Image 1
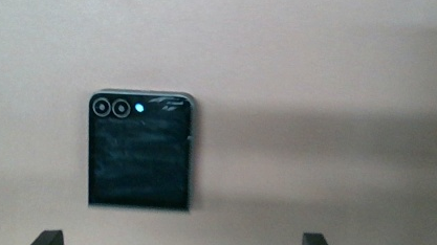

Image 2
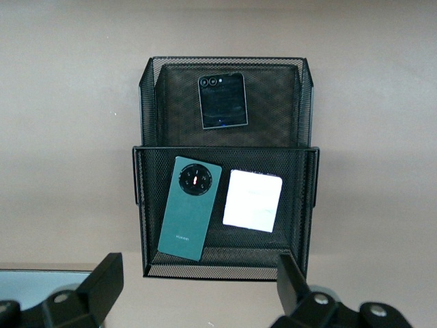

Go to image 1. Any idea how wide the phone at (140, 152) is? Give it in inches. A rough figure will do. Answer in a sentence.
The physical width of the phone at (140, 152) comes out to 3 inches.

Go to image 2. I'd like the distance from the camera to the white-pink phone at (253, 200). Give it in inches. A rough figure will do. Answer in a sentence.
The range from the camera to the white-pink phone at (253, 200) is 15 inches.

